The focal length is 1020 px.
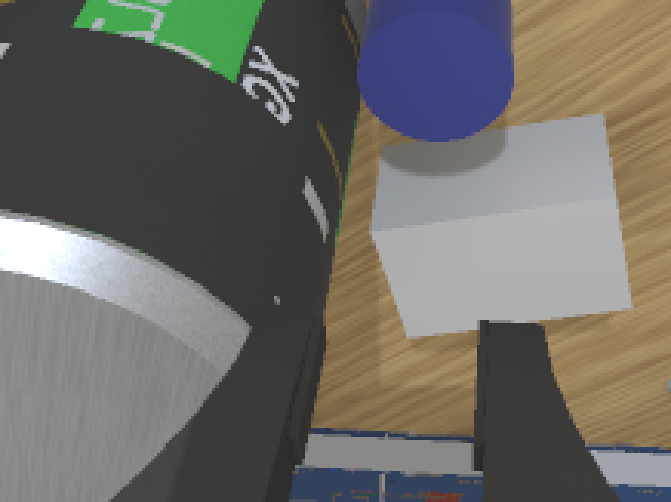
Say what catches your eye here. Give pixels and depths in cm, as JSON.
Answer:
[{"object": "block", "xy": [500, 226], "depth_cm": 21.4}, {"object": "cylinder", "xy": [438, 35], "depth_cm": 17.9}, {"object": "can", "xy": [60, 217], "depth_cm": 12.2}]

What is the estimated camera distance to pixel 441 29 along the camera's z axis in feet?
0.585

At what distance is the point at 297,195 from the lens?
0.498ft

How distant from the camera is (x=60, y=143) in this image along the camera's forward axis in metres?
0.130

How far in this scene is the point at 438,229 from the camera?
0.217 metres

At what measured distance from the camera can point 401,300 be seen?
0.233 m
